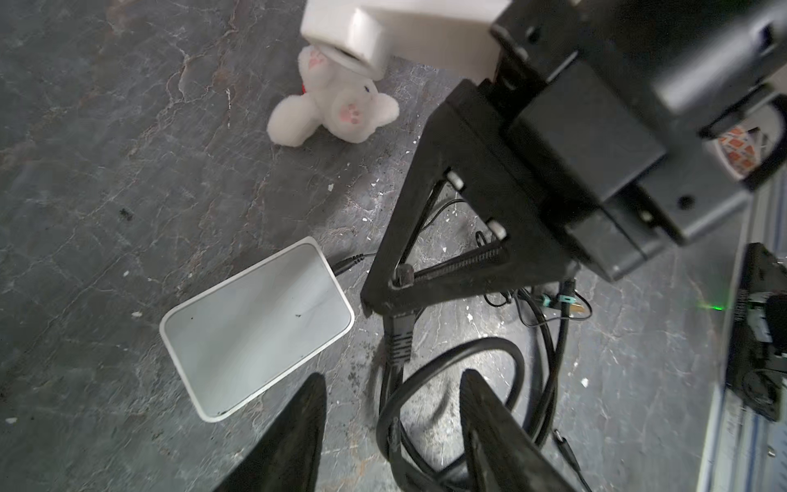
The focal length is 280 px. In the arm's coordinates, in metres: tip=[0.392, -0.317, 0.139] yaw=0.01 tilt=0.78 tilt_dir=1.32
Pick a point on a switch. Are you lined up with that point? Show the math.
Switch: at (255, 324)
Spot straight below the gripper: (349, 352)
Gap right in the picture ~ -0.064 m
Gap up in the picture ~ 0.020 m
Picture right, in the arm's axes = (cos(yaw), sin(yaw)) = (cos(0.01), sin(0.01)) = (1.000, 0.010)
Picture up, in the arm's axes = (-sin(yaw), cos(yaw)) = (-0.010, 1.000)
Move = gap right * picture right + gap up * picture up = -0.064 * (1.000, 0.010) + 0.020 * (-0.010, 1.000) = (-0.064, 0.019) m
New position = tip + move = (0.392, -0.317) + (-0.064, 0.019) = (0.328, -0.298) m
Length of the move = sqrt((-0.064)**2 + 0.019**2) = 0.067 m
Lined up (within 0.02 m)? 0.067 >= 0.02, so no
